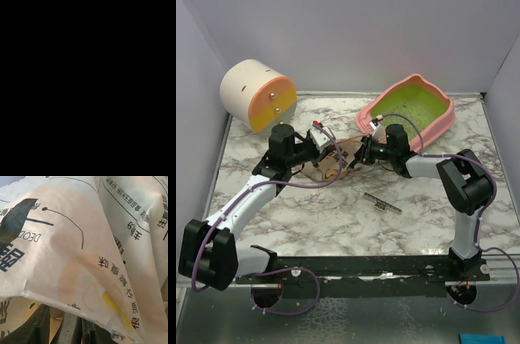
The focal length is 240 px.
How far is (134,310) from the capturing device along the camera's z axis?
0.102m

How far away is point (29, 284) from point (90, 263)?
2.8 centimetres

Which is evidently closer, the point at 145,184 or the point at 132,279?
the point at 132,279

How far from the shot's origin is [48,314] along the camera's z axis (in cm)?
13.0

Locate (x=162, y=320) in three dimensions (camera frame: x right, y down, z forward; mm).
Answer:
(41, 32, 124)

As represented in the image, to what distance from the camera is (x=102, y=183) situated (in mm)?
144

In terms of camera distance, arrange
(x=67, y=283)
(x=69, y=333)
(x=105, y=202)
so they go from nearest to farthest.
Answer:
(x=67, y=283) < (x=69, y=333) < (x=105, y=202)

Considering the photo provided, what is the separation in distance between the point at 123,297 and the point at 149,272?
0.033 meters

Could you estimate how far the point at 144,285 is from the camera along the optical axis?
12.5 centimetres

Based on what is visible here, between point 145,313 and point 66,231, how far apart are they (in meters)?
0.060

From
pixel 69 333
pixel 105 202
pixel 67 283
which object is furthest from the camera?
pixel 105 202

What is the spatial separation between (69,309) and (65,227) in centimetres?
3.5

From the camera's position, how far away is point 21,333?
0.092 metres

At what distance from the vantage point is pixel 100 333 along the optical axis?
93 mm

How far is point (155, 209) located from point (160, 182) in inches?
1.01

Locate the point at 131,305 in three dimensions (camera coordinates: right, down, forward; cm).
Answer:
(2.0, 1.9, 10.2)

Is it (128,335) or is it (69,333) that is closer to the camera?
(128,335)

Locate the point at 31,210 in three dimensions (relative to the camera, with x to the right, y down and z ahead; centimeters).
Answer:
(-2.3, -2.2, 10.8)

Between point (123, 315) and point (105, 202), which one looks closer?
point (123, 315)

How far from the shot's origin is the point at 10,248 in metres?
0.094

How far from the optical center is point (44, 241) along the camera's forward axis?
9.3 centimetres

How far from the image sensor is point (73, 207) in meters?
0.108
